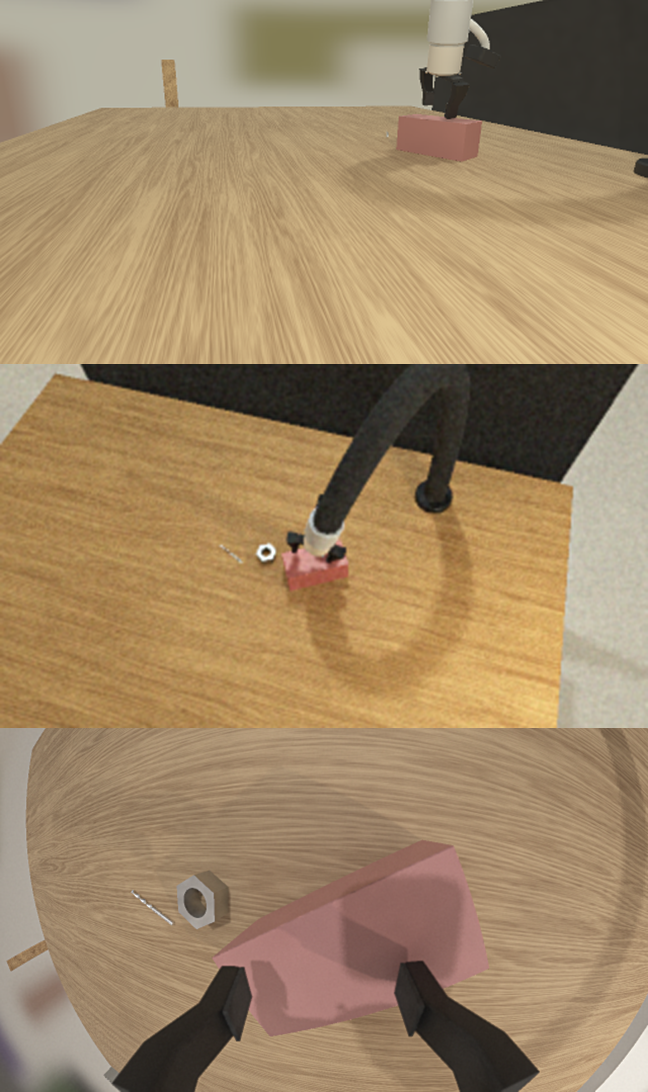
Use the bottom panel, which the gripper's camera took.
Would the gripper still be short of the drill bit seen at column 154, row 909 after advancing 10 inches in the direction it points?
no
By how much should the gripper move forward to bring its tips level with the nut seen at column 194, row 903? Give it in inches.
3.6 inches
Within 2 inches, is the end effector aimed at the nut seen at column 194, row 903?
no
